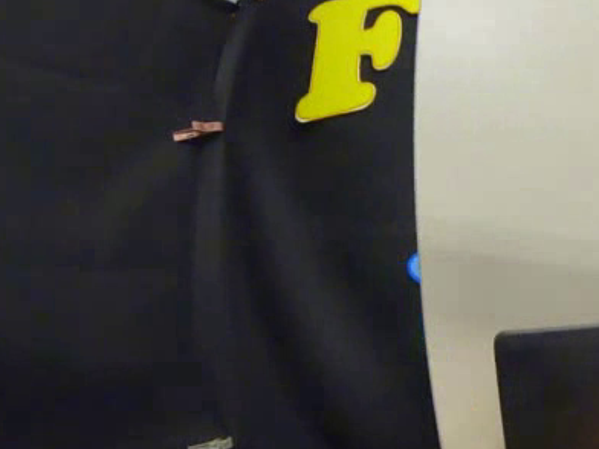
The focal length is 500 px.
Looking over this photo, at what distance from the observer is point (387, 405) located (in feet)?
2.400

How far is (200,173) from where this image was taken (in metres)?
0.988

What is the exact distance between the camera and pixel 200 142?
100.4 centimetres

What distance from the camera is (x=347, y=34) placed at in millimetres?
893

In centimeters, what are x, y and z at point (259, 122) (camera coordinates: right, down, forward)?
(-9.4, -21.8, 97.6)

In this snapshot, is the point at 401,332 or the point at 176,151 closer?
the point at 401,332

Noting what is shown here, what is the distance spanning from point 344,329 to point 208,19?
0.814 m

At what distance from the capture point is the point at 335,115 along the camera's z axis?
87.6cm

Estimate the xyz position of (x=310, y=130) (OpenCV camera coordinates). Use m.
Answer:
(0.011, -0.188, 0.903)

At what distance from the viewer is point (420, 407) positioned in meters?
0.703

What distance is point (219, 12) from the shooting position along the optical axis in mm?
1076

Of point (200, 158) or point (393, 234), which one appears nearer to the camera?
point (393, 234)

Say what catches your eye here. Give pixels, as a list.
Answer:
- flat black handle (561,436)

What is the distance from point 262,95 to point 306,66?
0.112m

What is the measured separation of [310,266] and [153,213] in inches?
12.65

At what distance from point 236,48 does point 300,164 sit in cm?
39.6

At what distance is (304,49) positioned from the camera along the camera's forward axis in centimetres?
95.0
